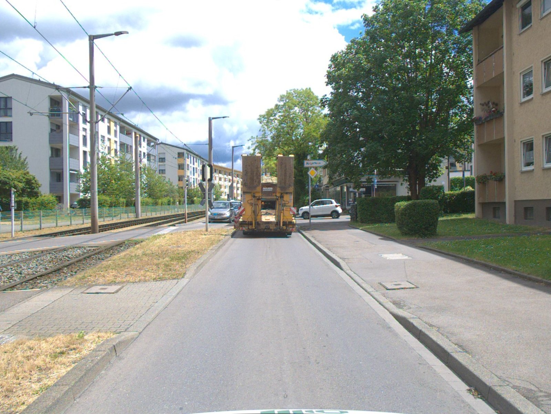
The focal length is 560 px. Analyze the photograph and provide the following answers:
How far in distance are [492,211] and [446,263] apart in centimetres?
1595

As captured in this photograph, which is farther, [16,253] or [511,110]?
[511,110]

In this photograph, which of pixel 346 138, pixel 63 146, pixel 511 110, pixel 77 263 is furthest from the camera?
pixel 63 146

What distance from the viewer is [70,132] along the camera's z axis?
2691 inches

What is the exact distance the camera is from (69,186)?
64580mm

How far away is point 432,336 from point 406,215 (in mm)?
14472

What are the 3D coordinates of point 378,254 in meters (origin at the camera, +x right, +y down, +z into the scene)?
(2.72, 1.20, 14.72)

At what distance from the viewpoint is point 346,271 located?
1241 cm

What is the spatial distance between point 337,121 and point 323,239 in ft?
46.9

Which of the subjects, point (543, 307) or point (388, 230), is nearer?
point (543, 307)

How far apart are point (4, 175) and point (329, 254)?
119 ft

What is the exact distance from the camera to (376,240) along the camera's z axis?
65.2 feet

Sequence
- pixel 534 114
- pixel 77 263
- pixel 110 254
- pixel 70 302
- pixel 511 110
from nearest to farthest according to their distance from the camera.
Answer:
pixel 70 302
pixel 77 263
pixel 110 254
pixel 534 114
pixel 511 110

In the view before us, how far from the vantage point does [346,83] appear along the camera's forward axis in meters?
31.0

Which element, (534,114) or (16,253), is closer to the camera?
(16,253)

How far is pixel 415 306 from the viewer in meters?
8.02

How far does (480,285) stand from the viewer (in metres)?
9.37

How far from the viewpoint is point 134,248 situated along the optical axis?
18.6 m

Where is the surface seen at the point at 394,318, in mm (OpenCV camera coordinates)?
(1607, 1432, 7503)

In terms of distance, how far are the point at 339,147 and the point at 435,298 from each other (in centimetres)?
2313

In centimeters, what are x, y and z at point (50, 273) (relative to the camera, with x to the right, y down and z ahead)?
(-503, 142, 1243)

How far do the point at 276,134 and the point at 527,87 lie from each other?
127ft

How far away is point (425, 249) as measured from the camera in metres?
15.5
